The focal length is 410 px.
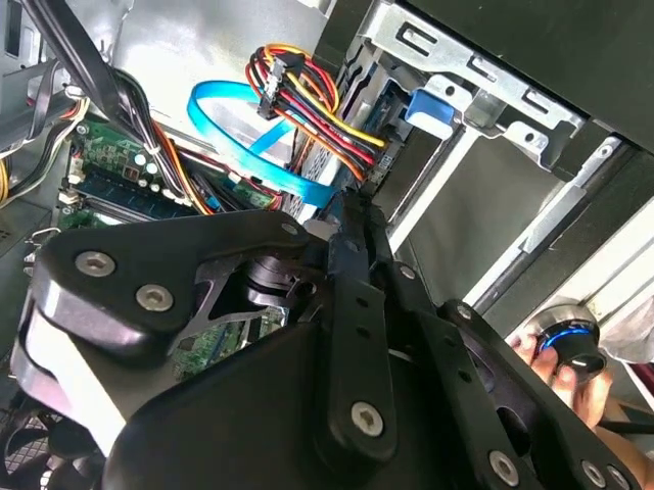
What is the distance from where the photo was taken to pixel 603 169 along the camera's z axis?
0.464ft

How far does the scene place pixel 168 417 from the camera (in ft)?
0.185

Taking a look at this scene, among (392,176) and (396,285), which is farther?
(392,176)

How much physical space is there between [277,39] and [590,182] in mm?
211

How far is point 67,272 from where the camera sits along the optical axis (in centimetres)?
6.6

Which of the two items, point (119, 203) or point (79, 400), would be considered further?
point (119, 203)

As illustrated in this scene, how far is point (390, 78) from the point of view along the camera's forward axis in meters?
0.147

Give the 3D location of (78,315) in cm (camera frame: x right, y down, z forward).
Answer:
(-4.0, 1.2, 6.5)

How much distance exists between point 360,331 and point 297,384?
18 mm

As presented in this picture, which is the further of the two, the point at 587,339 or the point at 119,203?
the point at 587,339

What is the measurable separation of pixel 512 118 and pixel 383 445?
12.6cm

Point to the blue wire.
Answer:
(227, 146)

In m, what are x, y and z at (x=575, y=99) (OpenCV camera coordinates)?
(0.077, -0.044, 0.124)

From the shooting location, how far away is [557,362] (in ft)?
1.256

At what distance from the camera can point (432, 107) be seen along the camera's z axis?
139 millimetres

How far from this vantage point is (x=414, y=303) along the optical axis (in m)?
0.111

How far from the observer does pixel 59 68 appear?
0.205 m

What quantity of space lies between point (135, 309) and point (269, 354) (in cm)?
2.4
